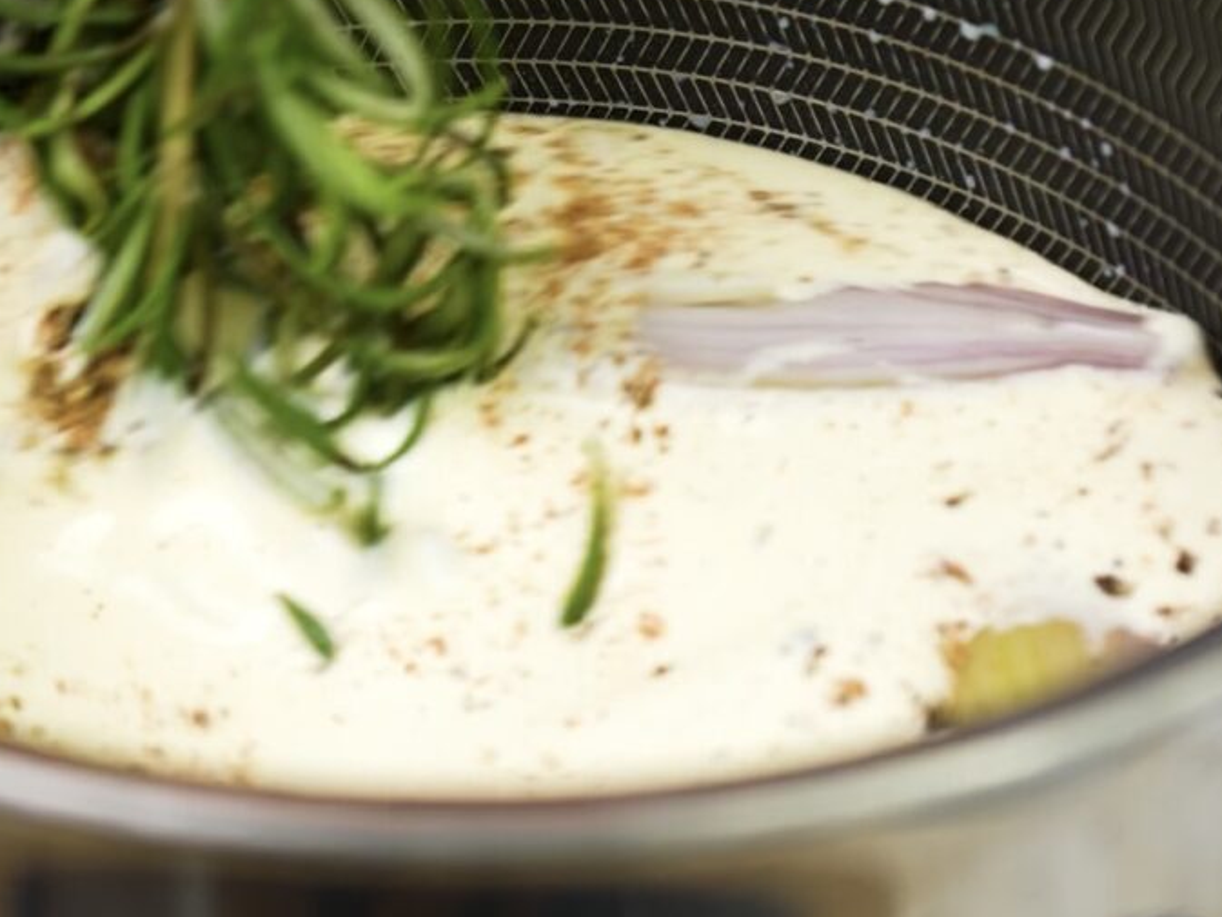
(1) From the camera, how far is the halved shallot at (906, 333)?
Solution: Maybe 0.347 meters.
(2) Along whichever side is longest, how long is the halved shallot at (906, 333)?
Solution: It's 0.047 meters long.
